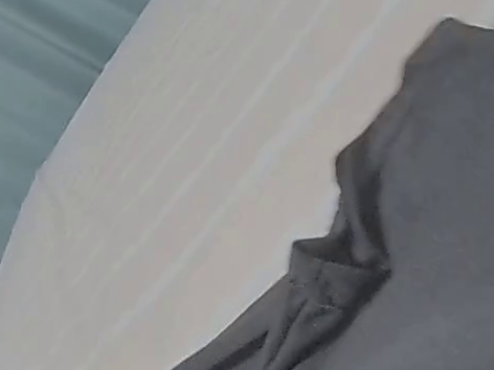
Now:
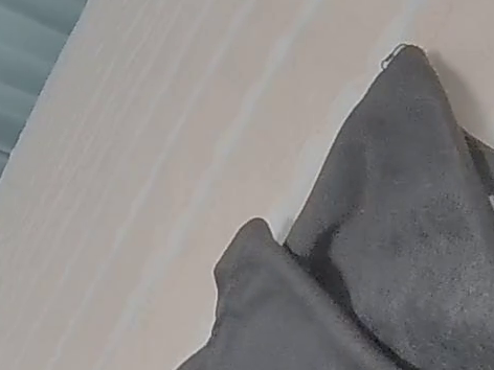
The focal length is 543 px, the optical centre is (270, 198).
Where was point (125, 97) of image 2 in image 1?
out of view
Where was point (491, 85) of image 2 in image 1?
out of view
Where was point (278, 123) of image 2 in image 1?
out of view
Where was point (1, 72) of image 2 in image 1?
out of view
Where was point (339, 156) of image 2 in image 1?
out of view
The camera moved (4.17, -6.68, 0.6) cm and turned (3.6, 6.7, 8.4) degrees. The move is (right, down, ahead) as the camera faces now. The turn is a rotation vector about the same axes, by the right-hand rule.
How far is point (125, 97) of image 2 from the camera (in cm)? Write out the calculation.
In image 1: out of view, so can't triangulate
Estimated depth ≈ 50.5 cm
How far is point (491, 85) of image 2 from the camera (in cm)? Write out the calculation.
In image 1: out of view, so can't triangulate
Estimated depth ≈ 15.8 cm
